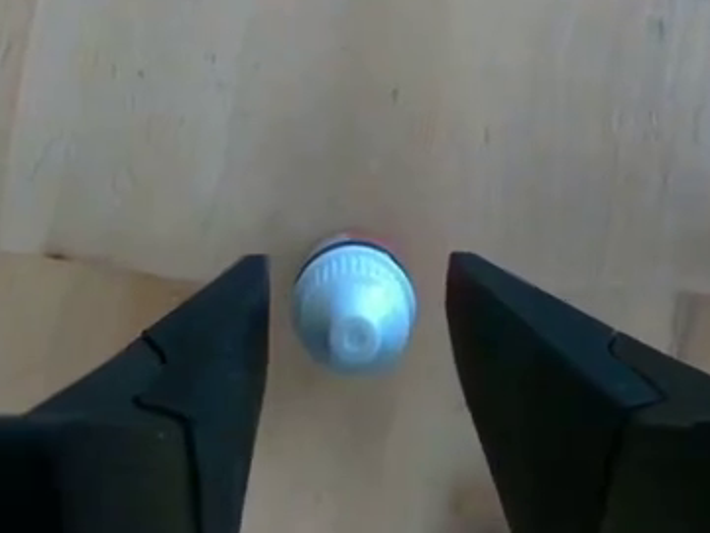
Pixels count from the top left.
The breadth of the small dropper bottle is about 2.0 cm.
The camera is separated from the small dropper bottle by 9.7 cm.
